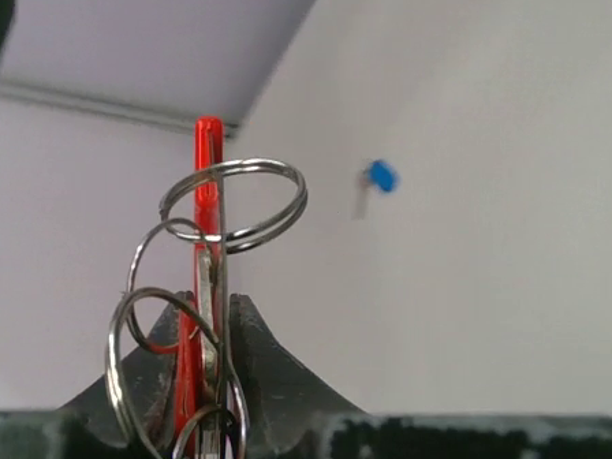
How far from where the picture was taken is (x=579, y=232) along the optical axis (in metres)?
0.420

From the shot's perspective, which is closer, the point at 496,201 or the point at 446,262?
the point at 496,201

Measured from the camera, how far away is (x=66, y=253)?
2.709 ft

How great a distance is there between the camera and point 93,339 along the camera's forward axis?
782 millimetres

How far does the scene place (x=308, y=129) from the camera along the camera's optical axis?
807mm

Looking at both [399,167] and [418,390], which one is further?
[399,167]

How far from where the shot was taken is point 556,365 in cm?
42.3

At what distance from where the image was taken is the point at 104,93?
953mm

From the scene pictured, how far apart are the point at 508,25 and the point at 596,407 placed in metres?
0.295

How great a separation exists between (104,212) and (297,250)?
0.321 metres

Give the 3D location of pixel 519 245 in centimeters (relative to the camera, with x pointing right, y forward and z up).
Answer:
(15.6, 46.3, -1.2)

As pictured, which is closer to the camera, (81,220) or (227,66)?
(81,220)

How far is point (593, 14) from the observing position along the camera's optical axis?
1.409 feet

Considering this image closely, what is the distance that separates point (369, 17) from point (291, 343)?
16.36 inches

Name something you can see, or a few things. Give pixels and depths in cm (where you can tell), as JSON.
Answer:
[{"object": "red band", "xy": [206, 145]}, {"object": "blue tag", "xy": [377, 178], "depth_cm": 63.5}]

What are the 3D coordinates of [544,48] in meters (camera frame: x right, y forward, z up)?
(0.174, 0.464, 0.134)

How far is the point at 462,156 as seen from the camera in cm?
53.0

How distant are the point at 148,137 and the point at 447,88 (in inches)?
23.59
